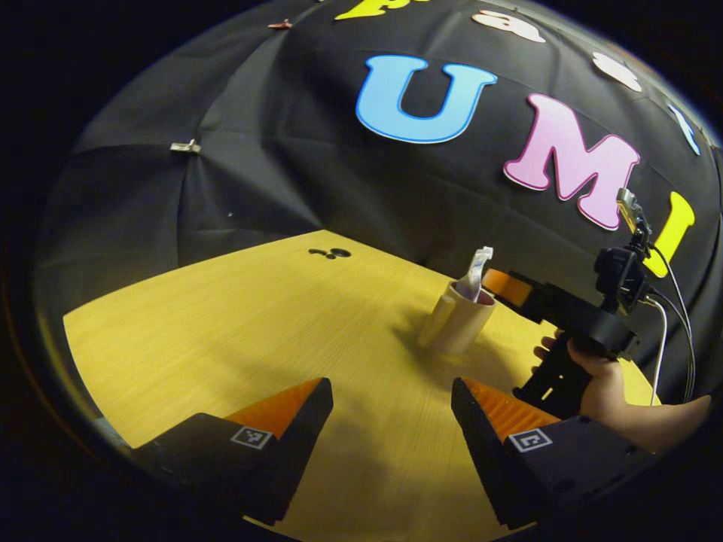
Q1. I'd like to know which is nearer the camera: pixel (465,316) or pixel (317,124).
A1. pixel (465,316)

Q2. Compute the norm of the vector from pixel (523,407) to pixel (397,197). No need to be exact.
A2. 58 centimetres

Q3. For pixel (351,385) and pixel (497,351), whose distance to the camera is larger?
A3. pixel (497,351)

Q4. Give me the range from the camera to pixel (523,407). No need to be exact.
A4. 8 centimetres

Q5. Let me know the depth of pixel (397,197). No need to be exact.
A5. 58 centimetres

